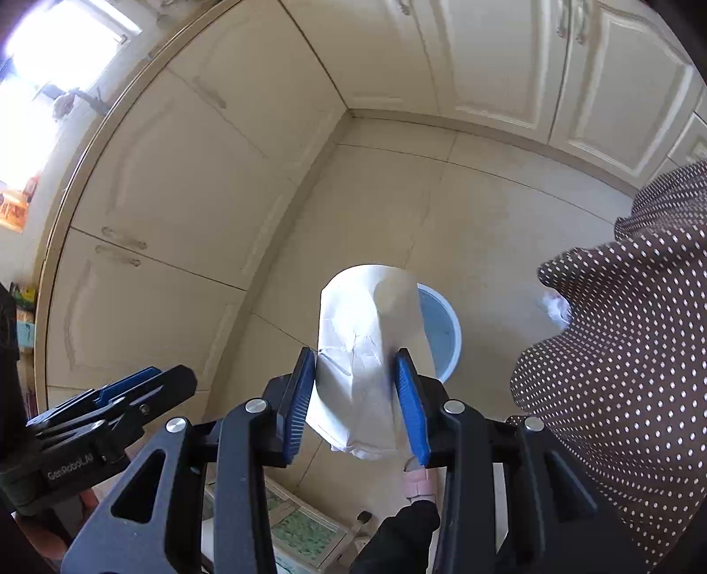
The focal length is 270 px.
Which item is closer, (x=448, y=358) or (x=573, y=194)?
(x=448, y=358)

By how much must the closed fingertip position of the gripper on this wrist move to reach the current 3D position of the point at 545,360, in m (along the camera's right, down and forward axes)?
(0.258, 0.064, 0.164)

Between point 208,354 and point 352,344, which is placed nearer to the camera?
point 352,344

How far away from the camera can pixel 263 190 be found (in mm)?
832

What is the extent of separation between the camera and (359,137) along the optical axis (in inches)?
40.78

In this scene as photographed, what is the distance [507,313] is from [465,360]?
0.184m

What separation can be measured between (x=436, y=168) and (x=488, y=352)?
64.7cm

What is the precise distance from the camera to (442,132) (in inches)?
35.58

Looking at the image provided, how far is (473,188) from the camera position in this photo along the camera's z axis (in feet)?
2.675

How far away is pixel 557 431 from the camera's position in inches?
9.29

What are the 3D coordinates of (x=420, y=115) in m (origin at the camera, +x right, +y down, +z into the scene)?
(0.259, -0.665, 0.880)

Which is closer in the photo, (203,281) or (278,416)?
(278,416)

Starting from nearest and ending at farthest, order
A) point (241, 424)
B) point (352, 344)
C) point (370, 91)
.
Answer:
point (241, 424)
point (352, 344)
point (370, 91)

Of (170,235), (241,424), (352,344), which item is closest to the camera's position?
(241,424)

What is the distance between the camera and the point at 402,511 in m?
0.534

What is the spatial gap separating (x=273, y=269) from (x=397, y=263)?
19.17 inches

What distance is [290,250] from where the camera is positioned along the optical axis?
40.27 inches

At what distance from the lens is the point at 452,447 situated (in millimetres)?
62

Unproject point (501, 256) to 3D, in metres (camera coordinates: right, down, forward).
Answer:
(0.447, -0.092, 0.737)

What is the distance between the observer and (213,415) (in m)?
0.972

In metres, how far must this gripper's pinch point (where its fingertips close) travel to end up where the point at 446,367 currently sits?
0.452

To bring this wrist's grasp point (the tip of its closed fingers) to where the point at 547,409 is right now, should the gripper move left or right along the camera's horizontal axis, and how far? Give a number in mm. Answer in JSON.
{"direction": "right", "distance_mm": 253}

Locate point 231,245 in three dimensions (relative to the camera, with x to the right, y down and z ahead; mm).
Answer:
(-395, -133, 807)

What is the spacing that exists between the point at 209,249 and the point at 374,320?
0.772m

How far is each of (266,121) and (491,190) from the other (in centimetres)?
76.8

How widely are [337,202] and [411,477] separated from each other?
975 millimetres

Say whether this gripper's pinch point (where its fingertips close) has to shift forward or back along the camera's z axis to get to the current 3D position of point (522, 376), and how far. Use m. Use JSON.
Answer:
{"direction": "forward", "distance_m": 0.209}
